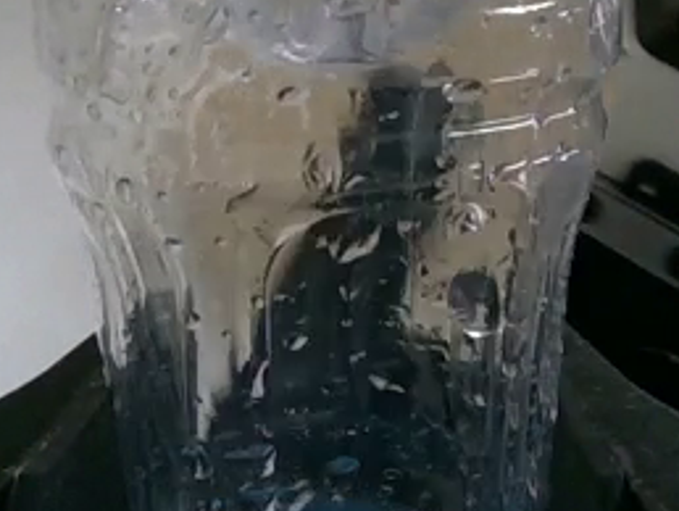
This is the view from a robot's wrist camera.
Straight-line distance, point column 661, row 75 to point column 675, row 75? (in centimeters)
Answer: 0.3 centimeters
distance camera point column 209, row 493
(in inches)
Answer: Close to 4.2 inches.
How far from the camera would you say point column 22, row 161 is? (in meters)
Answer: Its depth is about 0.592 meters.
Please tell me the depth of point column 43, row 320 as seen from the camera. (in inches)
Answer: 21.7 inches, roughly.
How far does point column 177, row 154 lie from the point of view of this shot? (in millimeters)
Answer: The camera is 95 millimeters from point column 177, row 154.
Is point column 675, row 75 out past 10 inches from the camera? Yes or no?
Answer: no
